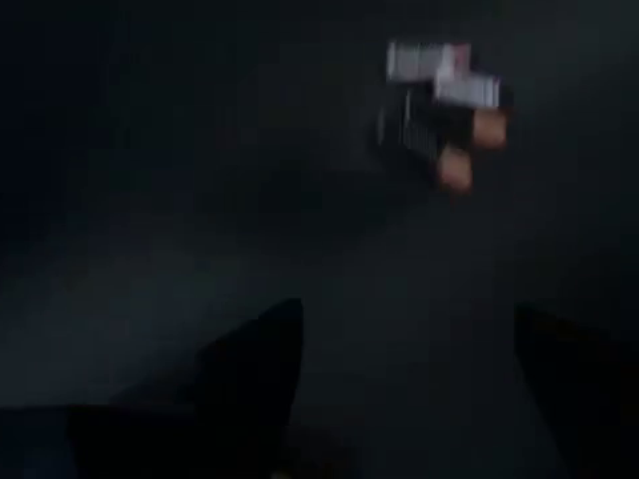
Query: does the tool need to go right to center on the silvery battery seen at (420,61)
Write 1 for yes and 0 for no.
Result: 1
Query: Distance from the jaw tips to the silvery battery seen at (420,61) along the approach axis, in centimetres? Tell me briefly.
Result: Approximately 11.4 cm.
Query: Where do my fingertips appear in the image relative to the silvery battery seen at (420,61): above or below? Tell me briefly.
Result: In the image, the fingertips are below the silvery battery seen at (420,61).
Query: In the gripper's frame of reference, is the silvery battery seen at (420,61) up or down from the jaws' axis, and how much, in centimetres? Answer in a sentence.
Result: Go 6.6 cm up.
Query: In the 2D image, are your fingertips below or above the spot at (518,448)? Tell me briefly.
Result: In the 2D image, the fingertips are above the spot at (518,448).
